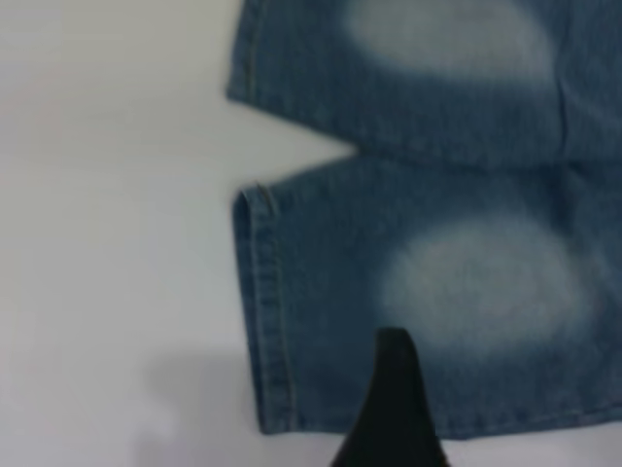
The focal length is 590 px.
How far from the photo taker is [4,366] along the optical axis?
15.45 inches

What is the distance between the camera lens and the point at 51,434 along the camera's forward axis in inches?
15.21

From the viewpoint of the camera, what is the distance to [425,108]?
0.467 meters

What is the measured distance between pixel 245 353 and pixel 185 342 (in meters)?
0.042

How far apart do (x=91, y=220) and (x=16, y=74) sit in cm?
12.6

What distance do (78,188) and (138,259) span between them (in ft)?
0.221

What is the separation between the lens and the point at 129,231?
16.66 inches

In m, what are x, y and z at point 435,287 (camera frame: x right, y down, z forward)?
(0.087, 0.034, 0.438)

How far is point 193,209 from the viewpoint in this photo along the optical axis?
432 millimetres

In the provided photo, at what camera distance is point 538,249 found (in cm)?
45.3

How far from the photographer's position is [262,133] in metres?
0.452

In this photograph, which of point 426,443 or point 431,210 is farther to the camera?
point 431,210

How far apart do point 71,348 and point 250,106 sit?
8.47 inches

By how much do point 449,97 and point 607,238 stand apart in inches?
6.42

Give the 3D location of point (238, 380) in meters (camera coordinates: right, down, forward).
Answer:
(-0.054, 0.096, 0.408)

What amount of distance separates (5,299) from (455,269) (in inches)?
12.37

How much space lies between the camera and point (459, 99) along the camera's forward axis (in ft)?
1.550

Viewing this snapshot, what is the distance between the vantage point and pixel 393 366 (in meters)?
0.108

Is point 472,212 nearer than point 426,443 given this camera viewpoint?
No

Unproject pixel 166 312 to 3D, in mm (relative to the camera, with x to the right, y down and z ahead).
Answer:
(-104, 50, 413)
